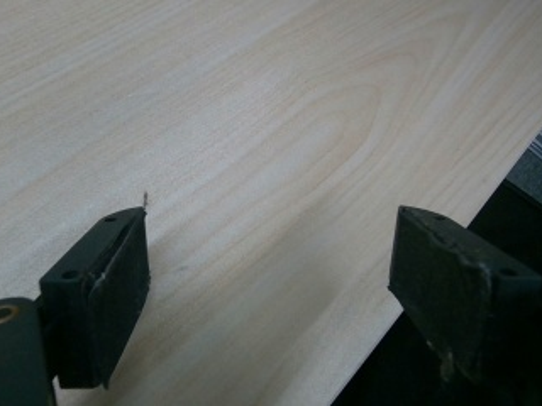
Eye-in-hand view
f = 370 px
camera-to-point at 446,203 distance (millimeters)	145
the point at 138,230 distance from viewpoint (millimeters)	82
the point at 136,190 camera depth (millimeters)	115
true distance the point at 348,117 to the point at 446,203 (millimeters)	50
